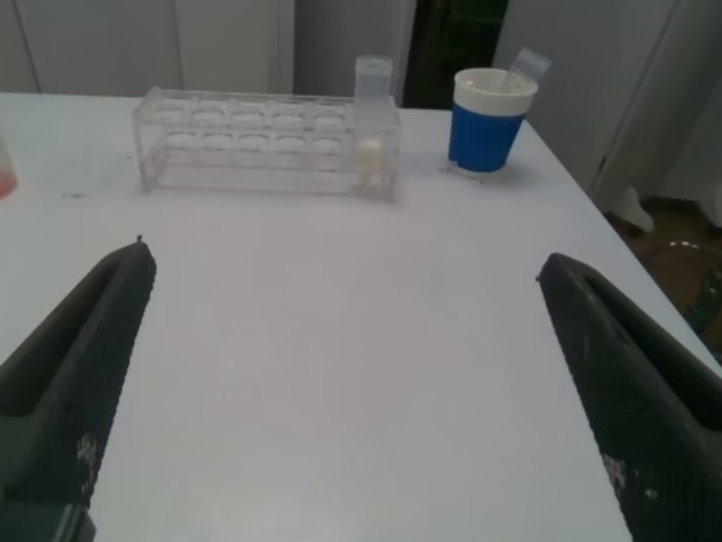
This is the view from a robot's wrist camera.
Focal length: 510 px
Q1. Can I get the width of the blue-banded paper cup near column 494, row 93? Measure in centimetres.
A1. 6.3 cm

Q2. what is distance of the blue-banded paper cup near column 494, row 93 to the camera
Measure in centimetres.
A2. 46.2 cm

Q3. Give an estimate of the overall length of the blue-banded paper cup near column 494, row 93. Measure in centimetres.
A3. 10.2 cm

